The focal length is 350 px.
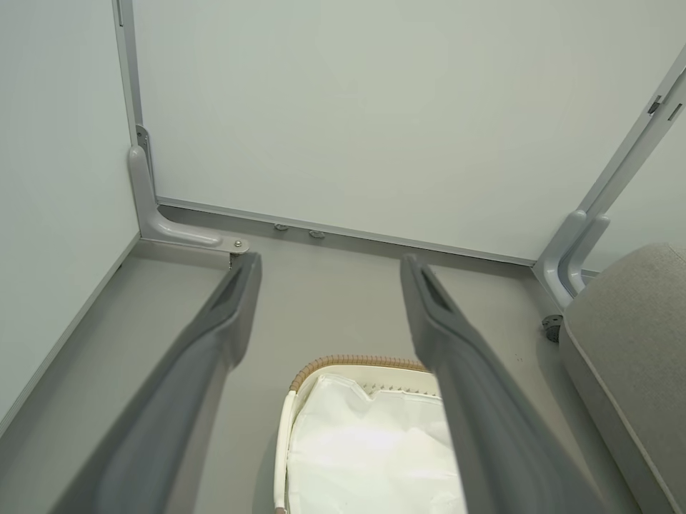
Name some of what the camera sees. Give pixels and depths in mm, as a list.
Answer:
- basket (356, 368): 480 mm

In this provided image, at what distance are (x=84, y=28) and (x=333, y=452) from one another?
62.5 cm

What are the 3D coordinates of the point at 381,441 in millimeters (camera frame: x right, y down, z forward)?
(55, 261, 502)

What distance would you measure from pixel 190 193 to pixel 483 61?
25.14 inches

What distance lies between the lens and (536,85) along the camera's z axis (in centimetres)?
64.7

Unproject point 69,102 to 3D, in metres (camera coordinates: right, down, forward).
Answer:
(-0.333, -0.189, 0.389)

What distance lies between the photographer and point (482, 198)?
79.3 centimetres

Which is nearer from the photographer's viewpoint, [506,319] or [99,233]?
[99,233]

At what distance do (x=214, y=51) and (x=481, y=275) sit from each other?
0.800 meters

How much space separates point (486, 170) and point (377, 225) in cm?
25.9

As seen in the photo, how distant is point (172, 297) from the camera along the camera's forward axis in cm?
66.1

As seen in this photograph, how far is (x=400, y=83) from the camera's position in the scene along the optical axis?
0.631 m

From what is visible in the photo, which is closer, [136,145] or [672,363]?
[672,363]

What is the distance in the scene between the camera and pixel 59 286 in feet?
1.438

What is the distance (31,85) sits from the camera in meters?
0.325

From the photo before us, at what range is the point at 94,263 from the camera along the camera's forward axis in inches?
20.28

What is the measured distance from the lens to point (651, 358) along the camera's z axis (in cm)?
52.1

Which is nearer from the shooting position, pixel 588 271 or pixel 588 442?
pixel 588 442
